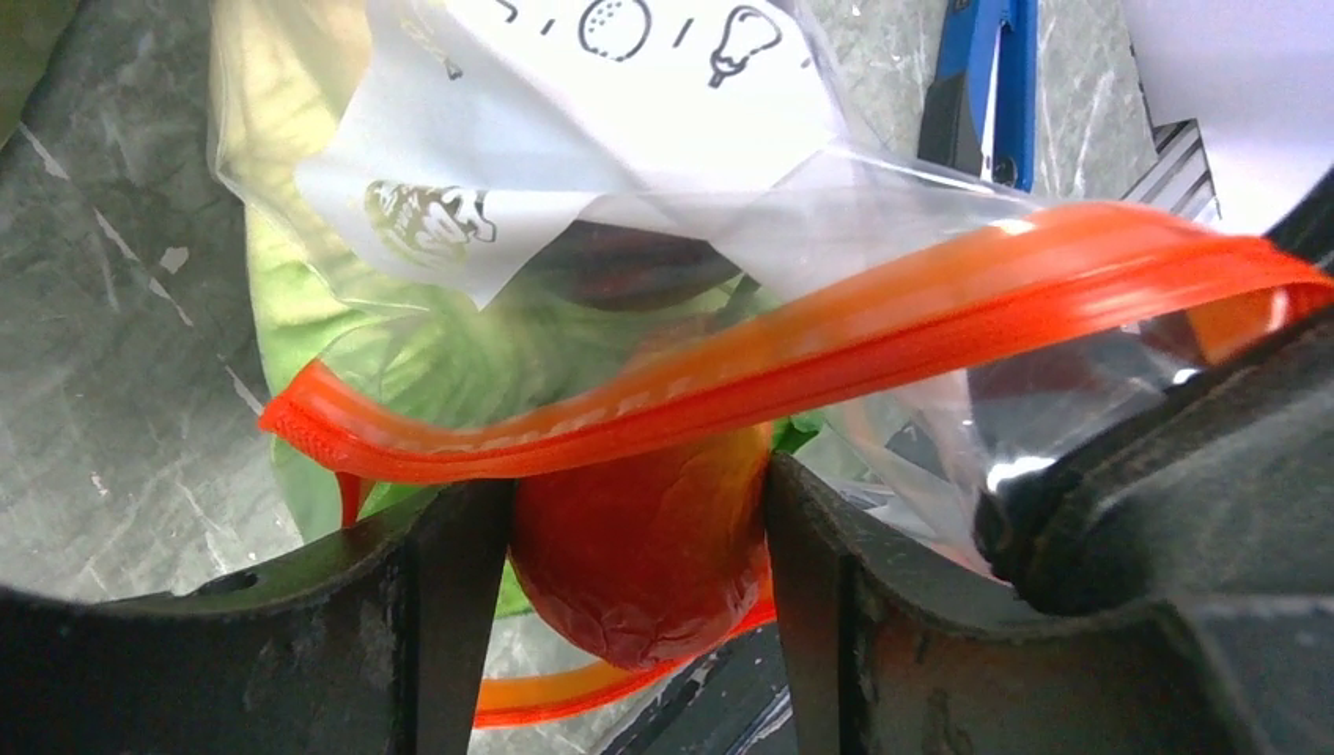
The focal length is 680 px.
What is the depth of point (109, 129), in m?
0.205
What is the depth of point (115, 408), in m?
0.210
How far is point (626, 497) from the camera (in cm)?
12.4
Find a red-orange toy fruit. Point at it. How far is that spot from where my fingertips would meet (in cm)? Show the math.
Where the fingertips would meet: pixel (637, 461), depth ≈ 14.9 cm
Red-orange toy fruit: pixel (636, 546), depth ≈ 12.5 cm
Ahead = object depth - fingertip depth = 12.5 - 14.9 = -2.4 cm
Right of the fingertips ≈ 0.1 cm
Down from the fingertips ≈ 1.3 cm
Straight-line distance = √(ahead² + right² + down²) = √((-2.4)² + 0.1² + 1.3²) = 2.7 cm
